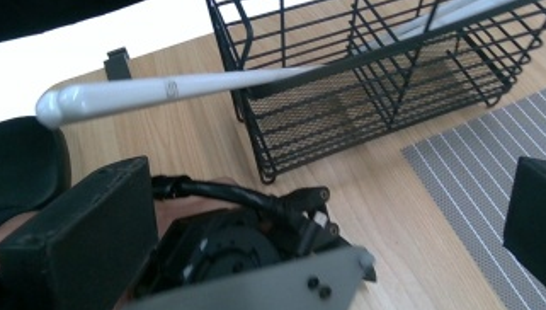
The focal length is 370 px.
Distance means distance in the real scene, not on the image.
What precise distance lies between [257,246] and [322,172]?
162mm

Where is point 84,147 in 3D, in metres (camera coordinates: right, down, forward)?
(-0.156, -0.006, 0.316)

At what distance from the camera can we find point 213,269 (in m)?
0.12

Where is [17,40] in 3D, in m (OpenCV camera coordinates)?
(-0.716, -0.324, 1.073)

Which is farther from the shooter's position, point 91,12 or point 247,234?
point 91,12

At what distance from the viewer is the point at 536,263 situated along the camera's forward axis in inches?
3.00

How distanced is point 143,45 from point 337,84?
1.14 m

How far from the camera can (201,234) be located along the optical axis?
132 mm

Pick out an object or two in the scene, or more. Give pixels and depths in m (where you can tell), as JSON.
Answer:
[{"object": "long white utensil", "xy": [191, 86]}, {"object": "grey striped placemat", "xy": [482, 179], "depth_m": 0.269}, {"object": "black wire basket", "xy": [378, 72]}, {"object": "grey plate", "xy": [259, 302], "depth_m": 0.120}]

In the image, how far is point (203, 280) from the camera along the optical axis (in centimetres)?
11.9

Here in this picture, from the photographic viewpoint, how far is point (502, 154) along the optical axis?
278 millimetres

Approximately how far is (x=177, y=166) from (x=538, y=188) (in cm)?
26.0

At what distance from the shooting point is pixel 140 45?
1289 millimetres

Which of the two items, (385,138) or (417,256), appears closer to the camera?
(417,256)

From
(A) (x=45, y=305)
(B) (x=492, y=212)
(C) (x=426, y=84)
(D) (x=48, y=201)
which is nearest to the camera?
(A) (x=45, y=305)

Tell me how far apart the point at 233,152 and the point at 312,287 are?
0.19 metres

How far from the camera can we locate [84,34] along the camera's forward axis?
1.23 m

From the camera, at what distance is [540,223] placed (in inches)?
2.93
